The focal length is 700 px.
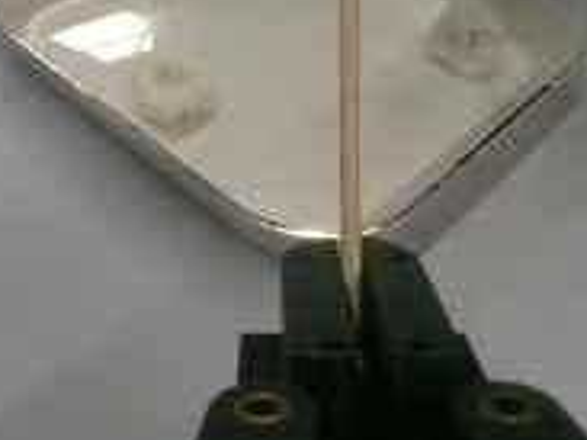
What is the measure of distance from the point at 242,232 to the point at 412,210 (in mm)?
41

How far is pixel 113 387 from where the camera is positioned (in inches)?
5.82

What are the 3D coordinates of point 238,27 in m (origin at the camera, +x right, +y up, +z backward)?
(-0.018, 0.064, -0.237)

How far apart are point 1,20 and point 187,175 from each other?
89mm

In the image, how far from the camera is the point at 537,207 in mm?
201

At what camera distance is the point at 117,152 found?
7.63 inches

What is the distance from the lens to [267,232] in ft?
0.529

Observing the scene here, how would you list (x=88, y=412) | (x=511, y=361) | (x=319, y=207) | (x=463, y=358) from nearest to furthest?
(x=463, y=358) < (x=88, y=412) < (x=511, y=361) < (x=319, y=207)

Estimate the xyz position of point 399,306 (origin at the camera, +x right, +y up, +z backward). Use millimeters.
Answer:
(13, -10, -83)

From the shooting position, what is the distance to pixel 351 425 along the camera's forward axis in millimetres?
76

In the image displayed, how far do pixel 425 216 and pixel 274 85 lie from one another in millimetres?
64

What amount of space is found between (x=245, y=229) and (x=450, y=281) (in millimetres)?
55

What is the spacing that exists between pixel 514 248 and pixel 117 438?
0.114m

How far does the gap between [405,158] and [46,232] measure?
0.102m

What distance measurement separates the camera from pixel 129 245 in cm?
17.3

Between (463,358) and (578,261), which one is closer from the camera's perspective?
(463,358)

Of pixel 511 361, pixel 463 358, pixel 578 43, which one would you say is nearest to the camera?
pixel 463 358

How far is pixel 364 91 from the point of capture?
22.2 centimetres

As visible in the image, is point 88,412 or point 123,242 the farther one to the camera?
point 123,242

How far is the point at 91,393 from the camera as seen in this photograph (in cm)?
14.6

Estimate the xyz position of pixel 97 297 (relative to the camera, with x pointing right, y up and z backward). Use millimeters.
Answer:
(-46, -18, -162)

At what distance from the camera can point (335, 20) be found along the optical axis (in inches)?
9.68

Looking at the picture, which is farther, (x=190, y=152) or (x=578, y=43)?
(x=578, y=43)
